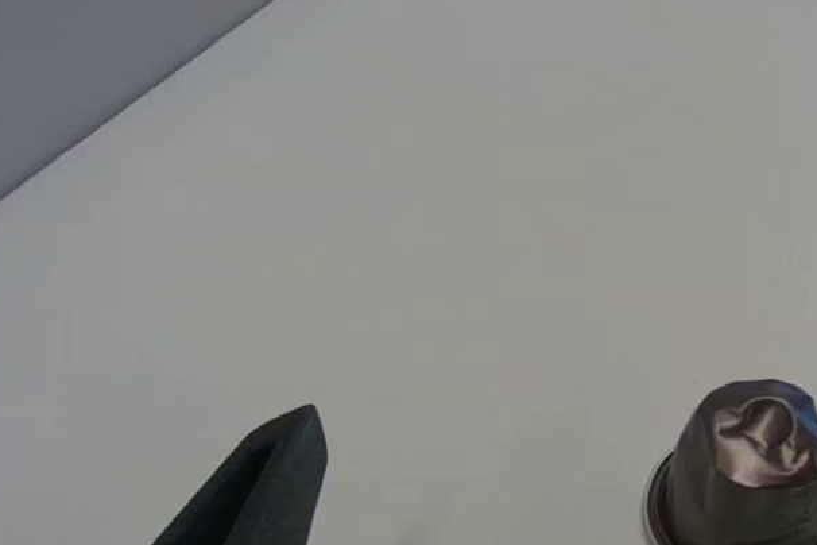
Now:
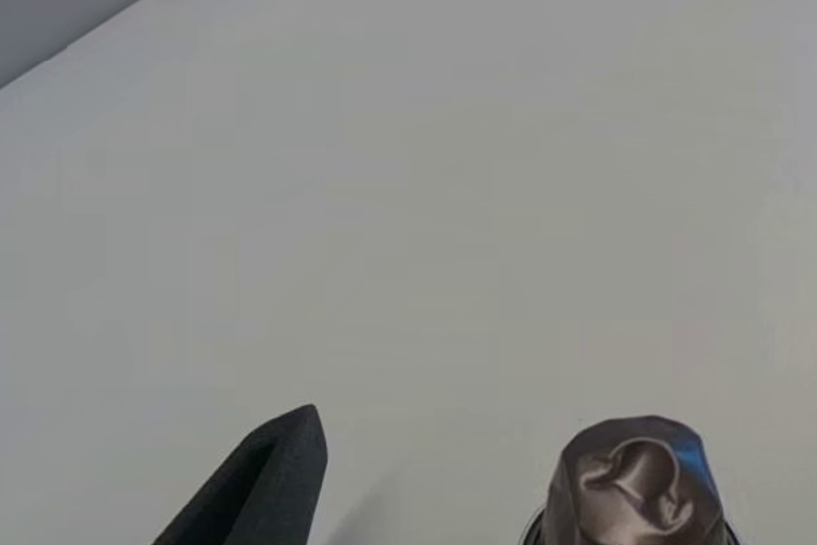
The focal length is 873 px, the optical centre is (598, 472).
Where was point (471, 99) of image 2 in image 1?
[582, 91]
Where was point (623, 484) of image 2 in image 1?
[751, 434]
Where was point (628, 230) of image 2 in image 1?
[729, 216]
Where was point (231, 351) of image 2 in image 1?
[385, 315]
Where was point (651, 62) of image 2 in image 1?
[746, 60]
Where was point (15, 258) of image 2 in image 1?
[190, 228]
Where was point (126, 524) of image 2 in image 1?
hidden
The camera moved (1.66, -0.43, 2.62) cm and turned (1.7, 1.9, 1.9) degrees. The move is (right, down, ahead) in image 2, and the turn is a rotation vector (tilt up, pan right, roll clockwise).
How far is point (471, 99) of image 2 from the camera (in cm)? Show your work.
Same point in image 1: (582, 91)
Lens distortion: small
With the camera's turn undone = (582, 91) rotated by (-1.7, -1.9, -1.9) degrees = (541, 122)
Disparity in x = 541 - 471 = 70 px
Pixels from centre = 541 - 598 = -57 px
Depth = (focal length * move right - pixels from centre * move ahead) / disparity = (873 * 1.66 - (-57) * 2.62) / 70 = (1449.18 - (-149.34)) / 70 = 1598.52 / 70 = 22.8 cm
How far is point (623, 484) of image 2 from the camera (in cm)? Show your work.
Same point in image 1: (751, 434)
Lens distortion: small
With the camera's turn undone = (751, 434) rotated by (-1.7, -1.9, -1.9) degrees = (720, 456)
Disparity in x = 720 - 623 = 97 px
Pixels from centre = 720 - 598 = 122 px
Depth = (focal length * move right - pixels from centre * move ahead) / disparity = (873 * 1.66 - 122 * 2.62) / 97 = (1449.18 - 319.64) / 97 = 1129.54 / 97 = 11.6 cm
